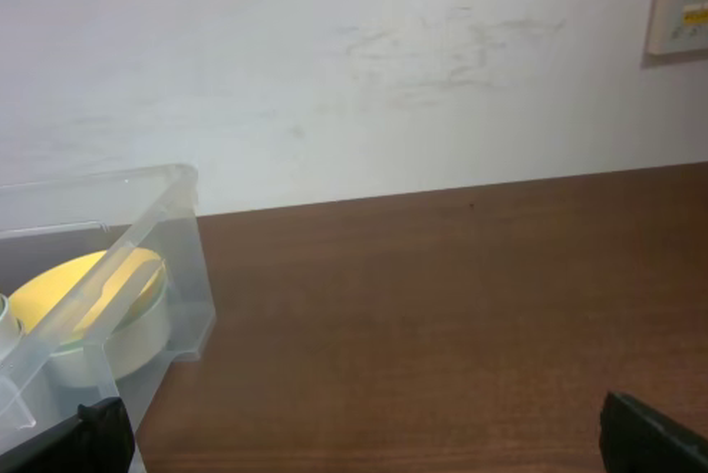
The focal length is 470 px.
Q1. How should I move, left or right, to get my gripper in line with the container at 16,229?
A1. left

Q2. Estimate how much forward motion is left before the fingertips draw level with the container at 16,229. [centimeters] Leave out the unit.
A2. 30.3

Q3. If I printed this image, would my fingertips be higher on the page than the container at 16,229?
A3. no

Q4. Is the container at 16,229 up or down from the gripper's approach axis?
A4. down

